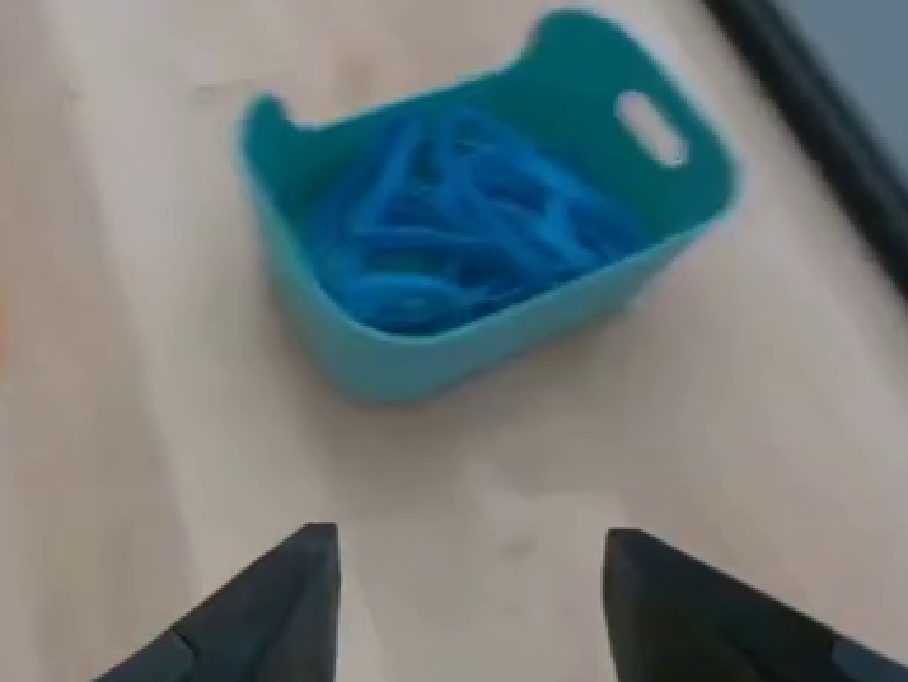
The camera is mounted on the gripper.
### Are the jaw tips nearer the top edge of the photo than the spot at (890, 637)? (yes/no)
Yes

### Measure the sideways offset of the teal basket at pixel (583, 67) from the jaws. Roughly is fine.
Right: 2 inches

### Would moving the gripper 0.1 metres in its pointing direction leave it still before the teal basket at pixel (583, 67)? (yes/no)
Yes

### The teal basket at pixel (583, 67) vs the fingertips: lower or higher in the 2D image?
Higher

